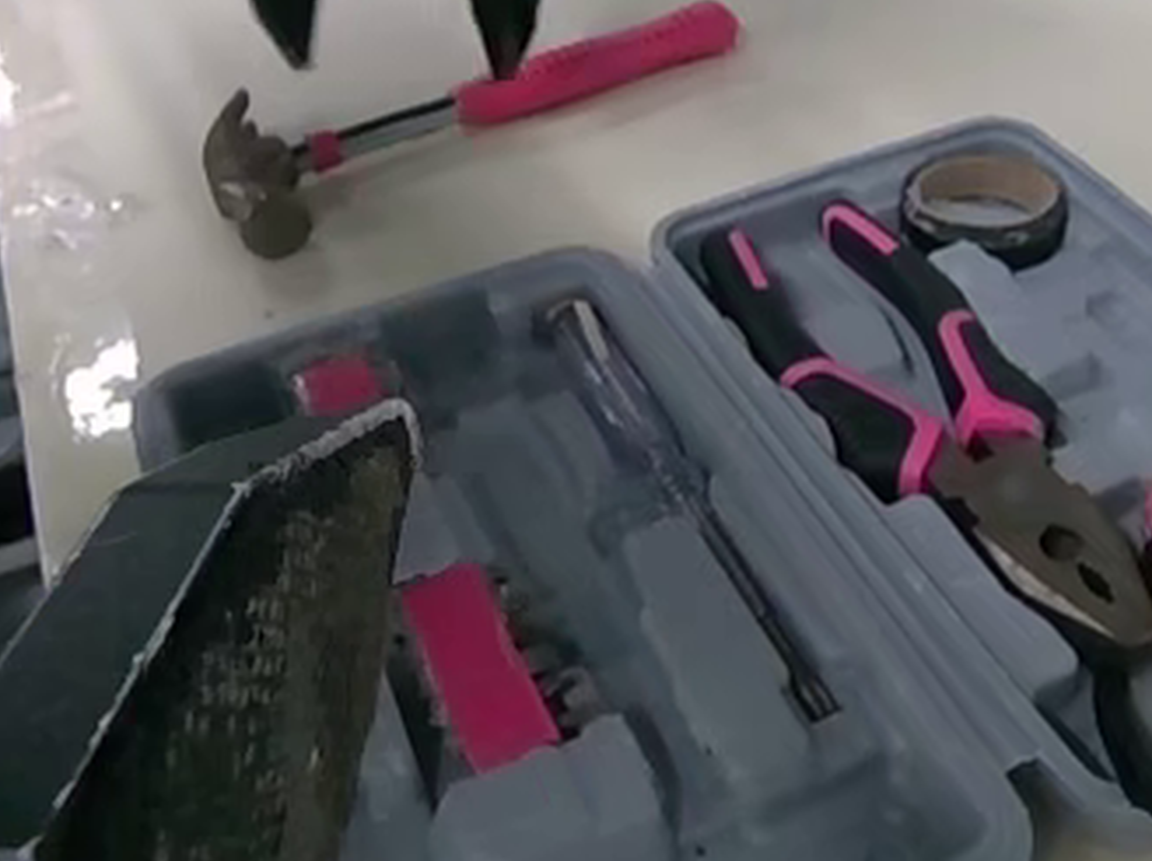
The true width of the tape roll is 4.2 cm.
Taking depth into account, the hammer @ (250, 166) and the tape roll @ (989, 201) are 20.7 cm apart.
